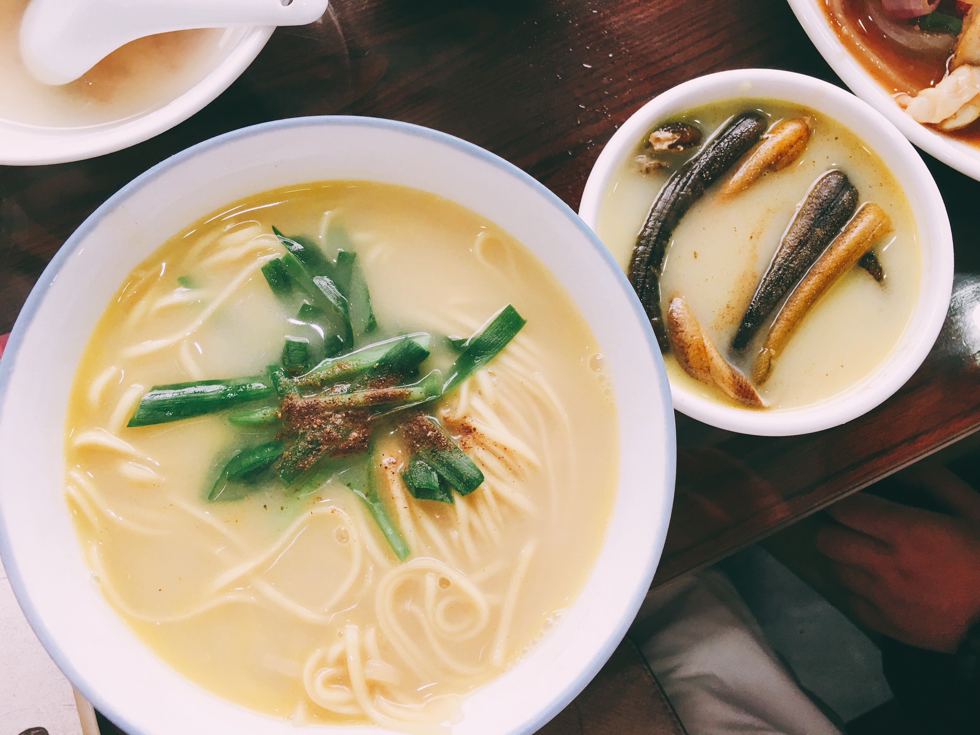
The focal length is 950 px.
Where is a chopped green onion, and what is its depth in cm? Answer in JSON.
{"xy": [197, 399], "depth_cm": 28.8}
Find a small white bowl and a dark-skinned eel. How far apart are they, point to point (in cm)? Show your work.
Small white bowl: pixel (916, 201), depth ≈ 31.3 cm
Dark-skinned eel: pixel (680, 206), depth ≈ 30.8 cm
Gap across the image ≈ 7.9 cm
Depth gap = 31.3 - 30.8 = 0.5 cm
Straight-line distance = sqrt(gap across the image^2 + depth gap^2) = sqrt(7.9^2 + 0.5^2) = 7.9 cm
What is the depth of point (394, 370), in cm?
29.1
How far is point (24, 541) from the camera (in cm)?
27.2
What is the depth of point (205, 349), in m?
0.294
